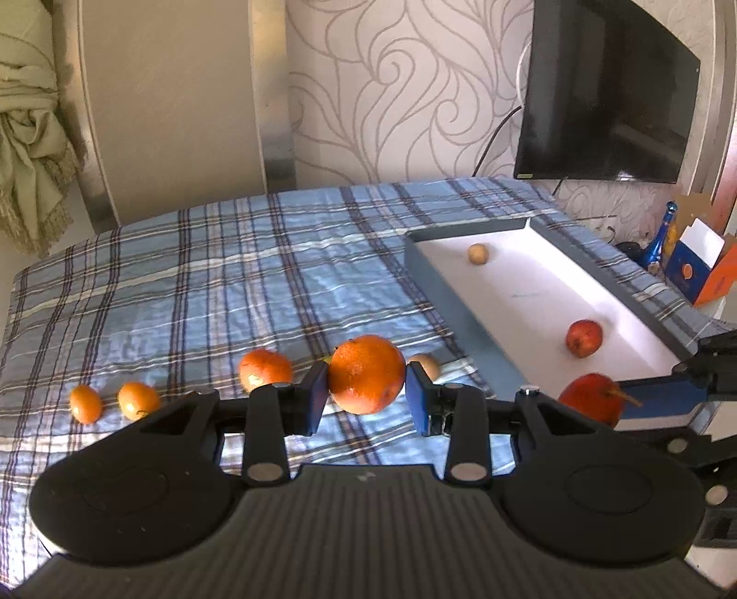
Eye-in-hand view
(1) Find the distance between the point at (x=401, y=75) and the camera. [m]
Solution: Around 0.550 m.
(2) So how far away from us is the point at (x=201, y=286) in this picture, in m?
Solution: About 0.346 m from the camera.
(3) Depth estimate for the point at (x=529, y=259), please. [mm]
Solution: Close to 383 mm.
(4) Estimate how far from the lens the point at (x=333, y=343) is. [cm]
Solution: Somewhere near 28.6 cm.
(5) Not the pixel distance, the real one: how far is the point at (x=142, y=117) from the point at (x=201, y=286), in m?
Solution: They're about 0.330 m apart.
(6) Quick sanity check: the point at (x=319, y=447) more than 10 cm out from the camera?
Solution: yes
